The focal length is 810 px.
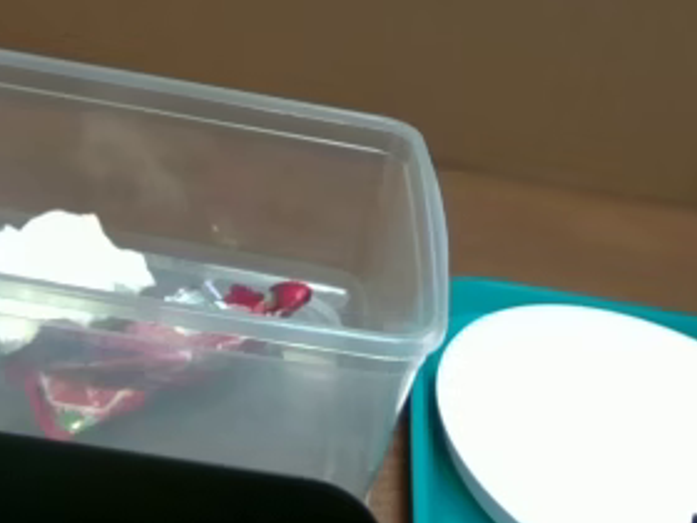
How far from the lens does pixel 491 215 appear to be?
56.8cm

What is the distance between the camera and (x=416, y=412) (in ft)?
1.159

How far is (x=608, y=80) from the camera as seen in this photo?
0.594 metres

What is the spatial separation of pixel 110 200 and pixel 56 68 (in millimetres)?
73

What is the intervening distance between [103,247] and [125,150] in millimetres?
62

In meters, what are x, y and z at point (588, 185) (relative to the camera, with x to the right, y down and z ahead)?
(0.186, -0.059, 0.639)

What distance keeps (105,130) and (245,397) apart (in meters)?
0.197

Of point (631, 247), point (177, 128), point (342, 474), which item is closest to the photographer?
point (342, 474)

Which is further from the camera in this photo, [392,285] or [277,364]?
[392,285]

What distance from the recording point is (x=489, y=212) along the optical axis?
0.572m

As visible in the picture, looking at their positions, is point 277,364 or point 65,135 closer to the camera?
point 277,364

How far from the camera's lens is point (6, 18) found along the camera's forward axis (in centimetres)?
58.3

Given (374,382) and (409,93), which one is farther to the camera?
(409,93)

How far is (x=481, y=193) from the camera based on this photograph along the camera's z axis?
0.598 metres

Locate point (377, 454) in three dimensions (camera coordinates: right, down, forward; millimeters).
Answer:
(9, 66, 279)

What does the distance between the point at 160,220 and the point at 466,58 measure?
276mm

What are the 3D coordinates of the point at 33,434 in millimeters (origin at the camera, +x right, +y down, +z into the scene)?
(-108, 59, 273)

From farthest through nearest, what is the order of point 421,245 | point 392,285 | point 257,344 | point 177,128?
point 177,128, point 392,285, point 421,245, point 257,344

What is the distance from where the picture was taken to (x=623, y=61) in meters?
0.586

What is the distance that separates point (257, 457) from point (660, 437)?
0.672 ft

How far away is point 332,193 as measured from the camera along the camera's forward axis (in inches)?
16.20

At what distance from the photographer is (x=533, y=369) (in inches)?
15.73

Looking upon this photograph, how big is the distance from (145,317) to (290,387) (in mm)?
51
